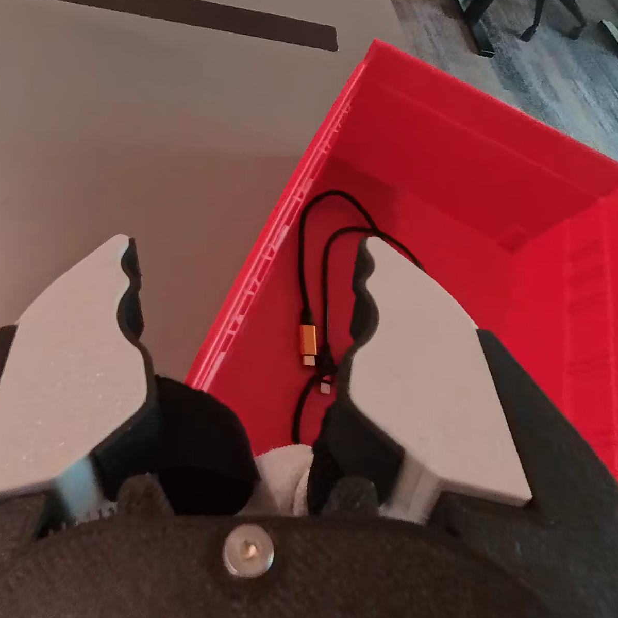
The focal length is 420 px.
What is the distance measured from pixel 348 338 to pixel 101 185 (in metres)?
0.211

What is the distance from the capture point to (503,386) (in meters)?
0.085

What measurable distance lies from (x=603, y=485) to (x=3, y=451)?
90mm

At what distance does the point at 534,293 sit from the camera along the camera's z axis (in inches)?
13.77

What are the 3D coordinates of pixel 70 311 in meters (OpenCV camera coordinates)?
(-0.054, 0.000, 0.086)

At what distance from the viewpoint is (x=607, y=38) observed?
2549mm

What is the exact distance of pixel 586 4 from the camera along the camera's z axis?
266.9 centimetres

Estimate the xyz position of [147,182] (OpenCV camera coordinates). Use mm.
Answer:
(-125, -98, 291)

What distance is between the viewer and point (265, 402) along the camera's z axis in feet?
0.864

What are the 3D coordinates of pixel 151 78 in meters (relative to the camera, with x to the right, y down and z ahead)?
(-0.143, -0.207, 0.332)

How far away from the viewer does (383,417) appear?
0.076 metres

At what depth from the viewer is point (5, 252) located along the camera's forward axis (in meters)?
0.234

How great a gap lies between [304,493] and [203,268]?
0.596 ft

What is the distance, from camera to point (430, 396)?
0.265 feet

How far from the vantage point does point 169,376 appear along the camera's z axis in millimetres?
247

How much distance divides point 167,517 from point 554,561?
5.0 cm
